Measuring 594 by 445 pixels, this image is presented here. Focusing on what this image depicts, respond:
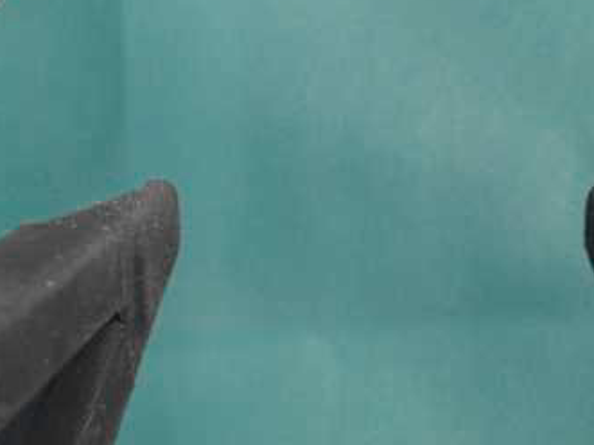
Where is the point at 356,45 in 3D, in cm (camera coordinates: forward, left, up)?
(27.1, -1.4, 4.2)

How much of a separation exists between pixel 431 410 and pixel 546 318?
3.3 cm

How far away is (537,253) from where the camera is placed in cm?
26.1

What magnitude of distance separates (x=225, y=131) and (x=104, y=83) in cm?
3.1

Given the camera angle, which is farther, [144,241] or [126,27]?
[126,27]

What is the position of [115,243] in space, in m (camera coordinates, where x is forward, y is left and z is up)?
(0.141, 0.022, -0.002)

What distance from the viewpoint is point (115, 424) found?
0.486ft

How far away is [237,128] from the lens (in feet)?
0.885

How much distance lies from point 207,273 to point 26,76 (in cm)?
6.5

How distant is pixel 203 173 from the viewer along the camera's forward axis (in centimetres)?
26.9

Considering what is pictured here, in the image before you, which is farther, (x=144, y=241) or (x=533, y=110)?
(x=533, y=110)

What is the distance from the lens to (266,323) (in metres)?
0.263

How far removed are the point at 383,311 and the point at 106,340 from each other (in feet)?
0.410

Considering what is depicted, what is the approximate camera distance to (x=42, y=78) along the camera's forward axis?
27.4 cm

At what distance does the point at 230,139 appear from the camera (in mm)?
270

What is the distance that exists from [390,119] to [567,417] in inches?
3.12

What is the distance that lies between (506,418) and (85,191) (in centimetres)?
11.0

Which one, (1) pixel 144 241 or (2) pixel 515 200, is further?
(2) pixel 515 200

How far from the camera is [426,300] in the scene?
262mm

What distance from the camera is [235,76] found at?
10.70 inches

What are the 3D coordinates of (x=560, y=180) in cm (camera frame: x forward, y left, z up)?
(26.4, -6.1, 1.0)
